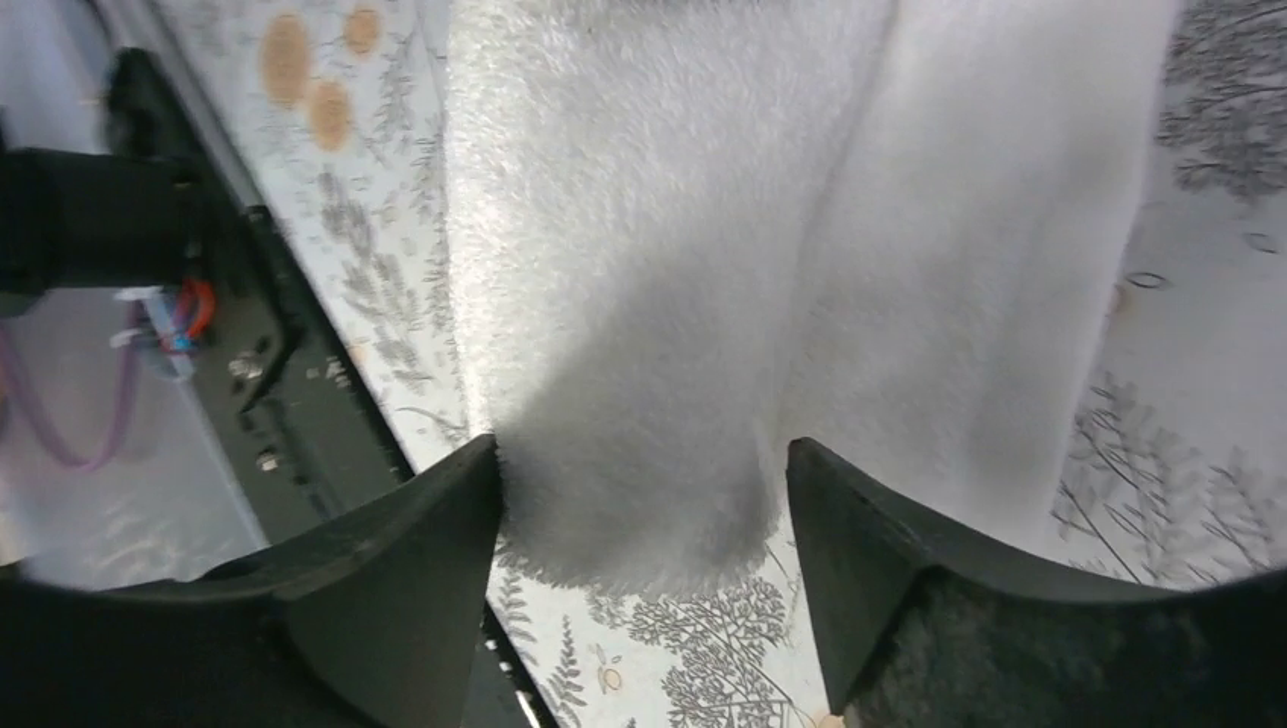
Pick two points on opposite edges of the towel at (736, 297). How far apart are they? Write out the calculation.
Physical size ~ 14.7 cm
Edges: (451, 297), (1110, 297)
Size in the image = 1110 - 451 = 659 px
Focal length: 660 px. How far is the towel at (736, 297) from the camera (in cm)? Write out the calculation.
Distance = focal length * physical size / size in the image = 660 * 14.7 / 659 = 14.7 cm
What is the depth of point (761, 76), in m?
0.13
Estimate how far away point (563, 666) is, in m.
0.25
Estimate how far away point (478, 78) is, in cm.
12.7
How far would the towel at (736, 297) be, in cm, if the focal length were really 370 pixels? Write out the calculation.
Distance = focal length * physical size / size in the image = 370 * 14.7 / 659 = 8.3 cm
